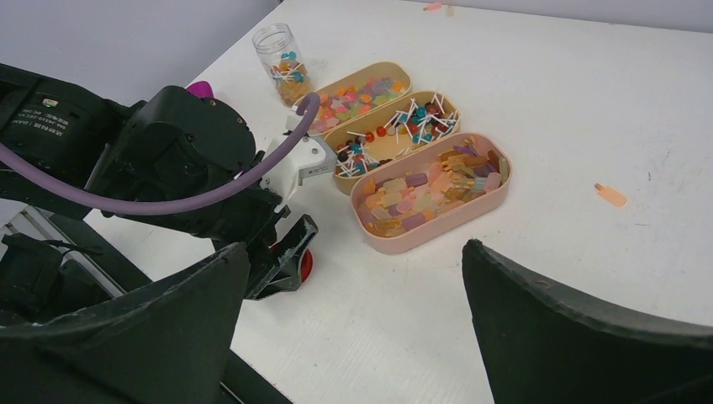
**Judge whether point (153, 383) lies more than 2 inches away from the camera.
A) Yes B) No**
A

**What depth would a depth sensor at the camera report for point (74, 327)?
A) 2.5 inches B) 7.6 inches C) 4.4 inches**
A

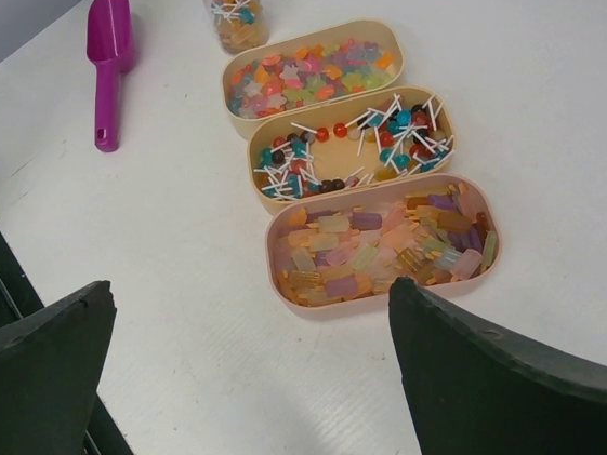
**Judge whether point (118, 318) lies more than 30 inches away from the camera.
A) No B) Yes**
A

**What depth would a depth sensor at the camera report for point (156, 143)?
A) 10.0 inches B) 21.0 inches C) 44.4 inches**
B

